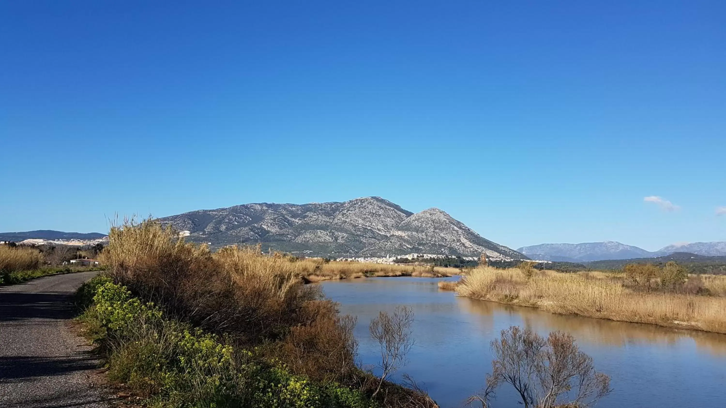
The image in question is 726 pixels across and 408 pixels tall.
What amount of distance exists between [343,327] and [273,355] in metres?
2.01

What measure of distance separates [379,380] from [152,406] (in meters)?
6.86

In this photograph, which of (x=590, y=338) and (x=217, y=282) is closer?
(x=217, y=282)

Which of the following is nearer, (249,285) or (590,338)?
(249,285)

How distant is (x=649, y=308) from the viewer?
2452 cm

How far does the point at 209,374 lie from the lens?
6723mm

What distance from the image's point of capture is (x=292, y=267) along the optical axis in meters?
20.0

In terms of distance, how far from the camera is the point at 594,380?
10.2 meters

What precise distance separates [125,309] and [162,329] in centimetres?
89

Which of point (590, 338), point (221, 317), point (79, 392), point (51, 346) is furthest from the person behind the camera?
point (590, 338)

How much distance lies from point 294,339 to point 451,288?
34852mm

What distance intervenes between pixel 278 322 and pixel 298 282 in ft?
14.2

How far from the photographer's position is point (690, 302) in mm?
24156

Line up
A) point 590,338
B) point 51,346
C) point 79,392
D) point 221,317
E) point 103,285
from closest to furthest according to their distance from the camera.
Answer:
1. point 79,392
2. point 51,346
3. point 103,285
4. point 221,317
5. point 590,338

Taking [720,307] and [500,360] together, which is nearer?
[500,360]

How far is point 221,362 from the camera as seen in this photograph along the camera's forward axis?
21.2 ft

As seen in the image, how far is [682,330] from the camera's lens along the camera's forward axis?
74.3ft

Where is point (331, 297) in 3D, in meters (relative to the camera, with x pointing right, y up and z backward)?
(-2.05, -6.13, -32.06)

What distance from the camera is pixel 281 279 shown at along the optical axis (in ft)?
57.7

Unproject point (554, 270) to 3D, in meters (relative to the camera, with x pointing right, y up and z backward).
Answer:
(20.61, -7.21, -52.81)

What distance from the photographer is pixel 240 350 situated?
8.53 meters

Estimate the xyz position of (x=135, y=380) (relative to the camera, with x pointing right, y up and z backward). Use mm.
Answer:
(-3023, -2354, -6520)

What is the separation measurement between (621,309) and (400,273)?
47112mm
